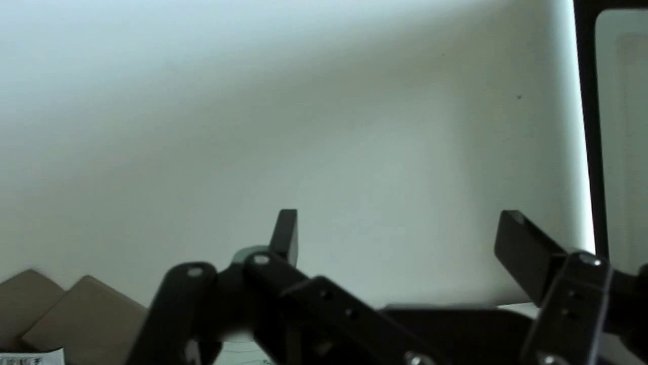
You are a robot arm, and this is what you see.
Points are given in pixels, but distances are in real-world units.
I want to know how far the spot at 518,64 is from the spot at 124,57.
0.360 metres
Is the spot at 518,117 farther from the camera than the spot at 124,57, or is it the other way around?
the spot at 518,117
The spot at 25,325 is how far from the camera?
0.380 metres
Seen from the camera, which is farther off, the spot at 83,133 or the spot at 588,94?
the spot at 588,94
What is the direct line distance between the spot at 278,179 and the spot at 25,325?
0.300 metres
